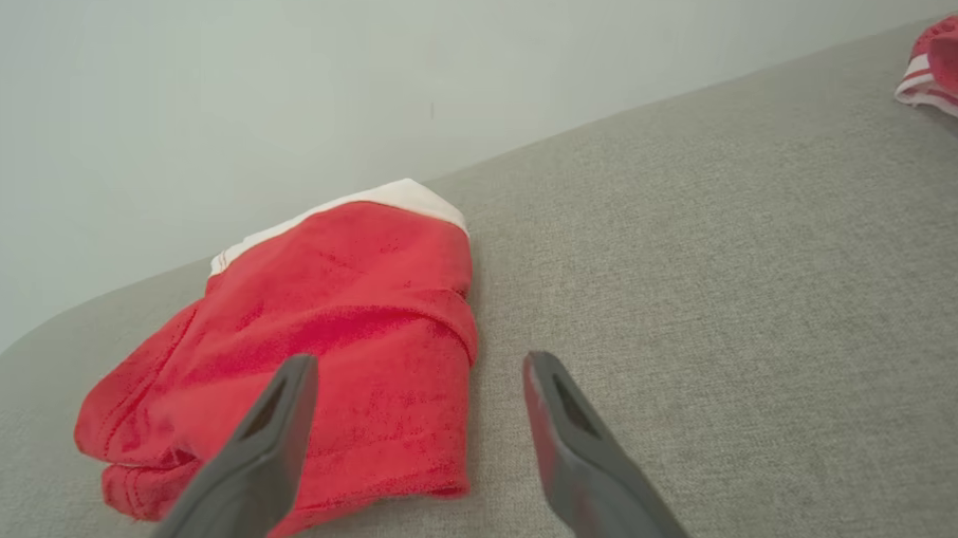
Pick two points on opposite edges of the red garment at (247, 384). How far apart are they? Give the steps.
Actual size ≈ 16.3 cm
Edges: (76, 425), (475, 331)
Size in pixels = √((475 − 76)² + (425 − 331)²) = 410 px
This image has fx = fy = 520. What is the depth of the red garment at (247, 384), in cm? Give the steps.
Distance = focal length × actual size ÷ size in pixels = 520 × 16.3 ÷ 410 = 20.7 cm
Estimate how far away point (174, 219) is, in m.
0.71
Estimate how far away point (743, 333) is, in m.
0.17
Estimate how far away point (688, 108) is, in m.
0.30
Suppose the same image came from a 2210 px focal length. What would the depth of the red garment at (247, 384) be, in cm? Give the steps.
Distance = focal length × actual size ÷ size in pixels = 2210 × 16.3 ÷ 410 = 87.9 cm
